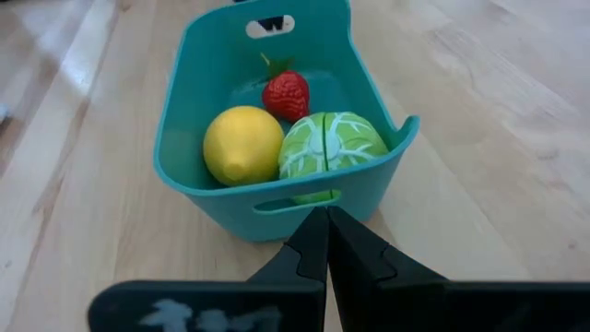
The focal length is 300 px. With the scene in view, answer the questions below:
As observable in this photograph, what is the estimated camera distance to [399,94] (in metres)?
0.211

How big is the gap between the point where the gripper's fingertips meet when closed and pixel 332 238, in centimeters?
2.4

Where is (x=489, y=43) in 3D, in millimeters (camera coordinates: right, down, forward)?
(154, -98, 236)

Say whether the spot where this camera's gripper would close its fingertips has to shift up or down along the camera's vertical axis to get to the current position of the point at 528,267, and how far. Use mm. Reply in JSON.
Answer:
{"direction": "down", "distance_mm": 25}

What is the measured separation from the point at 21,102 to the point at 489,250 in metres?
0.377

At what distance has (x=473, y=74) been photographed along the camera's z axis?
0.706 ft

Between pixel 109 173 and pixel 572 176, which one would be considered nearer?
pixel 572 176

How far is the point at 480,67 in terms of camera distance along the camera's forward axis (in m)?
0.218

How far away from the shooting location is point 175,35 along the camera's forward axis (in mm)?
316

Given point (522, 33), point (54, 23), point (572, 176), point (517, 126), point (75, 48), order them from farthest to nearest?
point (54, 23), point (75, 48), point (522, 33), point (517, 126), point (572, 176)

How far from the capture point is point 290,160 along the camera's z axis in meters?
0.135

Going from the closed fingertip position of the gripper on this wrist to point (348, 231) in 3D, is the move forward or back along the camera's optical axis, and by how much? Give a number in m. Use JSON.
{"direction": "back", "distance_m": 0.028}

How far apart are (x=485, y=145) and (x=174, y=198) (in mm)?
186

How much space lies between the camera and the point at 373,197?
0.130m

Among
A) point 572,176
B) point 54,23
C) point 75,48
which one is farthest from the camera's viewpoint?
point 54,23

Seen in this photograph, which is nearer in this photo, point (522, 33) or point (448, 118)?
point (448, 118)

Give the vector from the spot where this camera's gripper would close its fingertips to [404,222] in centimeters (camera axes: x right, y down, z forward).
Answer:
(4.4, 0.9, 4.1)

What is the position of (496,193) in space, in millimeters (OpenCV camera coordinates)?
(103, 13, 153)

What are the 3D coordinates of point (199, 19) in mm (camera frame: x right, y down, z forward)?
(-62, -95, 192)

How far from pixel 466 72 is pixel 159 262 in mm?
237

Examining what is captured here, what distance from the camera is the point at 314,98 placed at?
214 millimetres

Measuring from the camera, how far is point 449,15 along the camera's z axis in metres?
0.271

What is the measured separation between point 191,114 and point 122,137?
3.49 inches

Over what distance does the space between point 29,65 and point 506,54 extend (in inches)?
17.79

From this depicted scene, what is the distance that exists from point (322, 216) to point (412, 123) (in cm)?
5.5

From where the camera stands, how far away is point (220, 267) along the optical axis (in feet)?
0.485
